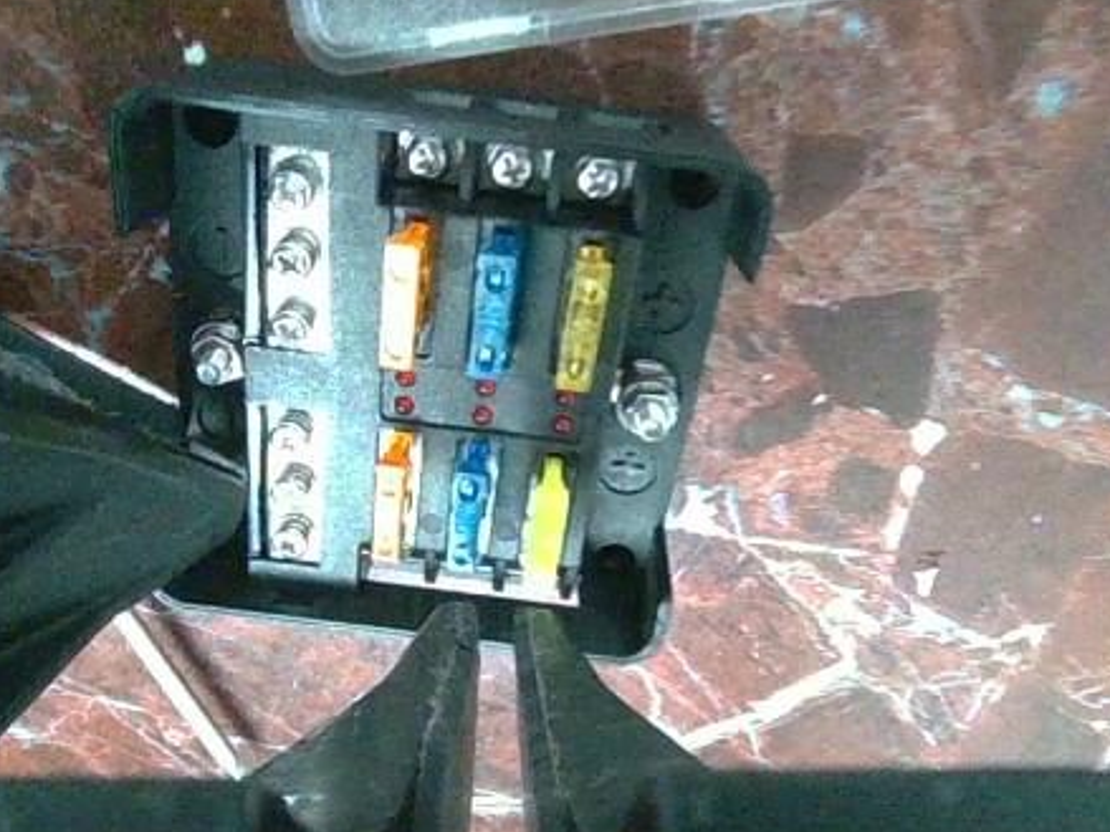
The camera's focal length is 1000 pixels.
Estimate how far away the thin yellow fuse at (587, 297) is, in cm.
14.1
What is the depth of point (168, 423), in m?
0.169
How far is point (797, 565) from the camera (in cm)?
19.6
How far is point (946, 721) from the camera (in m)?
0.216
